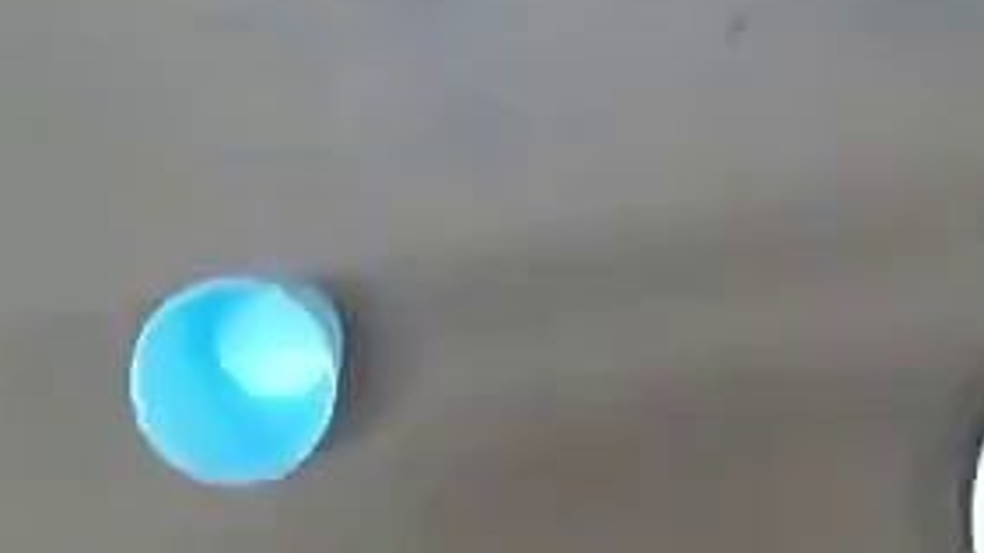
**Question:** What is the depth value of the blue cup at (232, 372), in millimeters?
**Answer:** The depth is 576 mm.

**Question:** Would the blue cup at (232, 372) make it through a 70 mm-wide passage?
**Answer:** no

